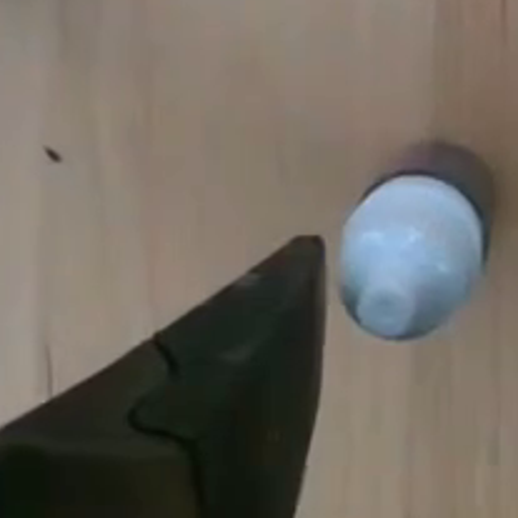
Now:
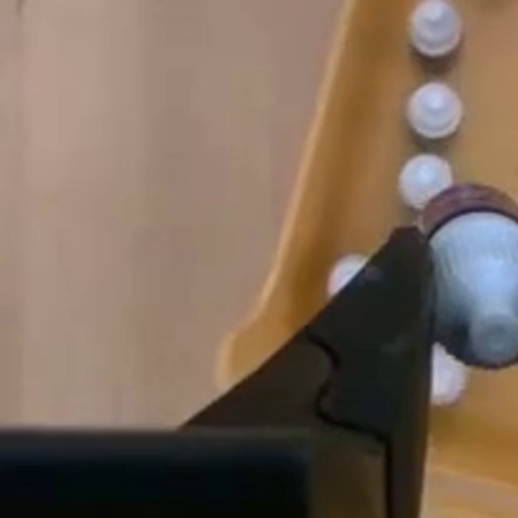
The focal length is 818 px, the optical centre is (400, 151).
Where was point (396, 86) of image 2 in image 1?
out of view
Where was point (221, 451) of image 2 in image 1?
on the gripper
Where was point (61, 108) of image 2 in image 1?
out of view
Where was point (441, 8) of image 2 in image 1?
out of view
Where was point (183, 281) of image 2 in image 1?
out of view
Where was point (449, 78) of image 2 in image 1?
out of view
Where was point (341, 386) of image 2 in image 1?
on the gripper
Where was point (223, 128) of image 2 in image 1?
out of view
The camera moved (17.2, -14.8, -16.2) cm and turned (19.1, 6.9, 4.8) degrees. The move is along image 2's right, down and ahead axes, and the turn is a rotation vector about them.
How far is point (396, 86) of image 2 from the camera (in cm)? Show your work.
Same point in image 1: out of view, so can't triangulate
Depth ≈ 30.3 cm
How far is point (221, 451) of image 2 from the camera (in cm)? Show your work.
Same point in image 1: it moves with the camera, so can't triangulate
Depth ≈ 3.6 cm
